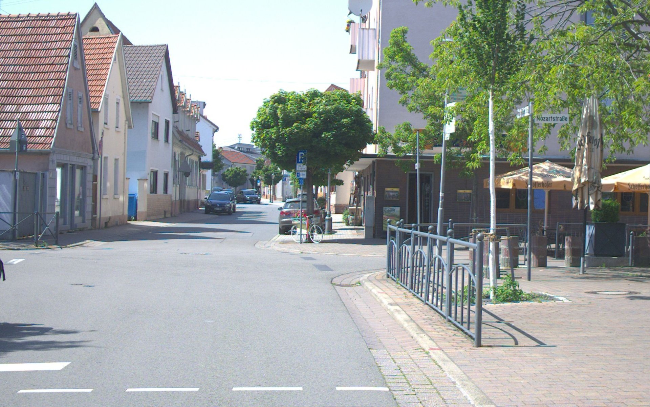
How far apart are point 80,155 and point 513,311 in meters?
28.6

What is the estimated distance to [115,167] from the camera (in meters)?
47.0

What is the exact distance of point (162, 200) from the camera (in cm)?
5879

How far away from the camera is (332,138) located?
37.2m

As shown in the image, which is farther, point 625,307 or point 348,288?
point 348,288

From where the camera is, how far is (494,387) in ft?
28.6

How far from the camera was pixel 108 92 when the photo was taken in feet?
148

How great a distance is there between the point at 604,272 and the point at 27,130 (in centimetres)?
1824

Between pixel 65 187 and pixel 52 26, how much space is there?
6.29 meters

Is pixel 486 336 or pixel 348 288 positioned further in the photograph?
pixel 348 288

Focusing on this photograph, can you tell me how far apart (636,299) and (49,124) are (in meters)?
26.5

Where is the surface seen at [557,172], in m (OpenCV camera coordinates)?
(6.78, -0.78, 33.48)

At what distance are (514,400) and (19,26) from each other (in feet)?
118

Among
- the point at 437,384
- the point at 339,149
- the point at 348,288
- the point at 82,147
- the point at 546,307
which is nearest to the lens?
the point at 437,384

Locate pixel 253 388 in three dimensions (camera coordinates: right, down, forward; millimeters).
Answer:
(-521, 1403, 8686)

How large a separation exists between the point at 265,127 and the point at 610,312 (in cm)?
2550

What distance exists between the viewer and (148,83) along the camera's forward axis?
192 ft

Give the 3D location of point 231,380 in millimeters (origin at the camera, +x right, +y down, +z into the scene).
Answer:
(-720, 1413, 9145)

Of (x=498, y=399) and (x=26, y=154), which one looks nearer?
(x=498, y=399)

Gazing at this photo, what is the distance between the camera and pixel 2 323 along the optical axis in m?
13.8

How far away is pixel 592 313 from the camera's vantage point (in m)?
13.7

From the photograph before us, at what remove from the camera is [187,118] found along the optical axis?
73.0m

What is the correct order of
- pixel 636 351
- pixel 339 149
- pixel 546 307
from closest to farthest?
pixel 636 351, pixel 546 307, pixel 339 149
